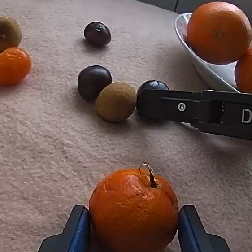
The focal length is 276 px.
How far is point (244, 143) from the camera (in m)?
0.216
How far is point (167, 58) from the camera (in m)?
0.266
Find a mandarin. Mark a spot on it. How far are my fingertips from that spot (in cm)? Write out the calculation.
Where the fingertips would meet: pixel (133, 214), depth ~ 13.1 cm
Mandarin: pixel (134, 213), depth ~ 10.5 cm
Forward = object depth - fingertip depth = 10.5 - 13.1 = -2.6 cm
Right of the fingertips ~ 0.0 cm
Down from the fingertips ~ -0.7 cm
Straight-line distance = sqrt(forward**2 + right**2 + down**2) = sqrt((-2.6)**2 + 0.0**2 + (-0.7)**2) = 2.7 cm
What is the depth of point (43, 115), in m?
0.160
